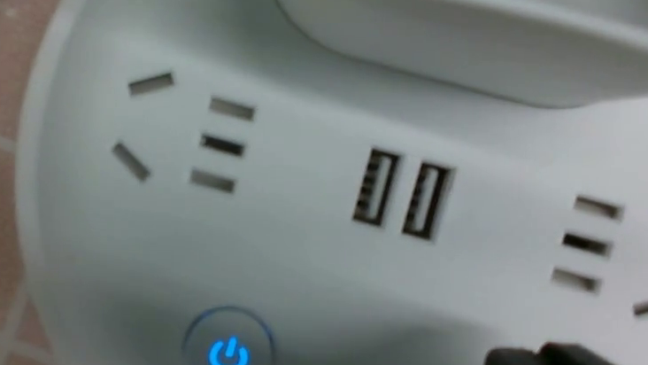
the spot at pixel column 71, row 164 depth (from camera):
13cm
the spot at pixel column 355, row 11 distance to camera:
10cm
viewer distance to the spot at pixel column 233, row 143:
13cm
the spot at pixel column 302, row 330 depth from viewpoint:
14cm
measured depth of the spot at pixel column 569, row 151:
14cm
